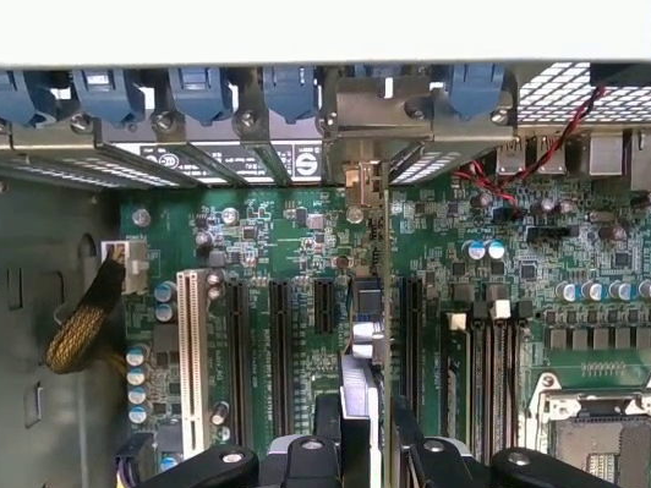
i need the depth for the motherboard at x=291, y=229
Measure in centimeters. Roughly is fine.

23 cm

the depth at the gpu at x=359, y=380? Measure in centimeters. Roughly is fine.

14 cm

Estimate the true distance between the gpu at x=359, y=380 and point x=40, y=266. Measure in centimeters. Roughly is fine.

12 cm

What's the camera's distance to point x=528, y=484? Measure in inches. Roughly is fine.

4 in

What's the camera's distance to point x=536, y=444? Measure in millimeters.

230 mm

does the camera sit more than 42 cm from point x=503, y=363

nope

